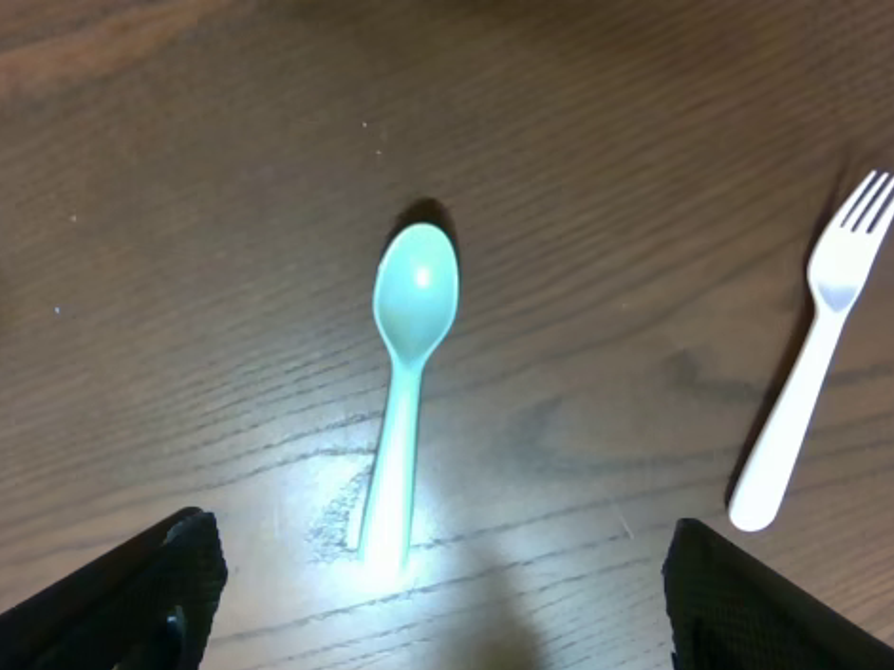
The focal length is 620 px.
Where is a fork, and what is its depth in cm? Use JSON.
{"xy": [847, 247], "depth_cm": 24.3}
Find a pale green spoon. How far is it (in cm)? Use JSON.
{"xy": [416, 272], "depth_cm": 23.6}
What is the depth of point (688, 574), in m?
0.08
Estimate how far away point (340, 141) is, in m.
0.23
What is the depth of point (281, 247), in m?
0.24
